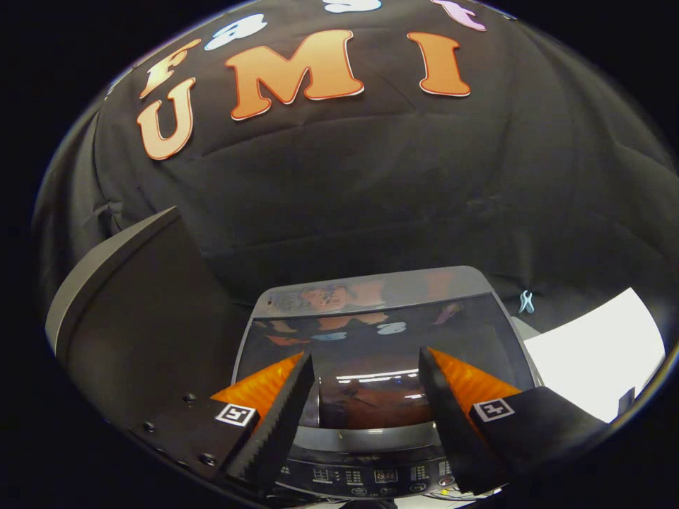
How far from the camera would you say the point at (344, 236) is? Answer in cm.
74.5 centimetres
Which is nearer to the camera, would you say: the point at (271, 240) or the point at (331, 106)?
The point at (331, 106)
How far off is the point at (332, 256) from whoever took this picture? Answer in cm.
79.5 centimetres
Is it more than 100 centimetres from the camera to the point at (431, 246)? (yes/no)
No
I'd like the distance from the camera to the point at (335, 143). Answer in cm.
56.0 centimetres
